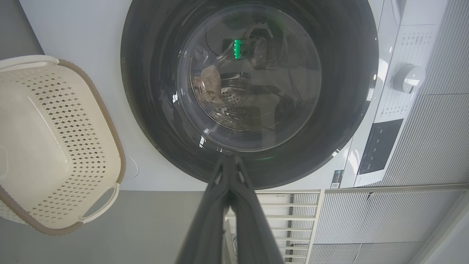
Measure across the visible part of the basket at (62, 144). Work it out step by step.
Physical span ≈ 30.1 cm
Edge pixels: (62, 60), (62, 234)
Span in the image = 234 − 60 = 174 px
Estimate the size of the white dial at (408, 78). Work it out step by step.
Physical span ≈ 5.3 cm
Edge pixels: (404, 92), (413, 65)
Span in the image = √((413 − 404)² + (92 − 65)²) = 28 px
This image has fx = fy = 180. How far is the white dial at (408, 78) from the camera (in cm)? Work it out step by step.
Depth = focal length × physical span / span in the image = 180 × 5.3 / 28 = 34.1 cm
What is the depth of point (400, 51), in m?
0.309
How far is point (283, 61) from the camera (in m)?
0.348
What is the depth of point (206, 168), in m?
0.407
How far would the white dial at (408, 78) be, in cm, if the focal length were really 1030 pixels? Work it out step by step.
Depth = focal length × physical span / span in the image = 1030 × 5.3 / 28 = 195.0 cm
